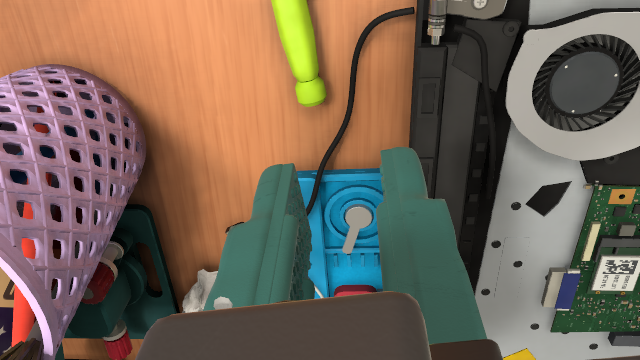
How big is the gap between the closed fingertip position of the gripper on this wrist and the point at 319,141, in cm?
8.1

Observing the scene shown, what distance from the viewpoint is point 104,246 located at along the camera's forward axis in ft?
0.64

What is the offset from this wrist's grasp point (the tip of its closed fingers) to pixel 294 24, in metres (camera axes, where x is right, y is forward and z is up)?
(-0.017, 0.038, 0.064)

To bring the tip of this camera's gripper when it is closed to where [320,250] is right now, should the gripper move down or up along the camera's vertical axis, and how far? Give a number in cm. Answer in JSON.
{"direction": "down", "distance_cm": 3.2}

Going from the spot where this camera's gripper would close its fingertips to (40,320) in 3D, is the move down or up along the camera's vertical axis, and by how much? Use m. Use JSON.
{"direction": "down", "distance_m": 0.035}

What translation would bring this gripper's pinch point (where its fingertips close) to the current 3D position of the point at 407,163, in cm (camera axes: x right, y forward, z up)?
(1.6, -2.0, 0.9)

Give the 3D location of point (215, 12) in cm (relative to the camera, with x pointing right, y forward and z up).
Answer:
(-4.3, 20.8, 6.9)

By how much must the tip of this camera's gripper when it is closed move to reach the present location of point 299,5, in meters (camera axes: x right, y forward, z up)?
(-0.015, 0.036, 0.071)

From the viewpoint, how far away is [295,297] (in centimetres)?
12.8

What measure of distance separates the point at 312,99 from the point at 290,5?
0.04 meters

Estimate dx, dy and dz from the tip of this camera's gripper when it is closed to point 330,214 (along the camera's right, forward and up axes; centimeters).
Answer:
(-0.2, 9.6, -1.3)

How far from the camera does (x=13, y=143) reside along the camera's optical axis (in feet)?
0.53

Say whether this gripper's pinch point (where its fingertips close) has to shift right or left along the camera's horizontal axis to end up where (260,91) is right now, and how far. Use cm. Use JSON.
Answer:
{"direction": "left", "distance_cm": 3.4}

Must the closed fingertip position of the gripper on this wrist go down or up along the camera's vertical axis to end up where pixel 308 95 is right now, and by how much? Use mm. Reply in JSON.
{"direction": "up", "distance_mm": 40}

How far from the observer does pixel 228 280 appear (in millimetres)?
111

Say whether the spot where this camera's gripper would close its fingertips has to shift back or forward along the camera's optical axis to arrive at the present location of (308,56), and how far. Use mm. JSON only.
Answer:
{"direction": "forward", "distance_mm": 46}

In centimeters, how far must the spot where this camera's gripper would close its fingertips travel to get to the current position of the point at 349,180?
8.2

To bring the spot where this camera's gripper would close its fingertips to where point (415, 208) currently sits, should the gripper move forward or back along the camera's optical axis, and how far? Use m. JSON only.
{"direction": "back", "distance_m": 0.039}
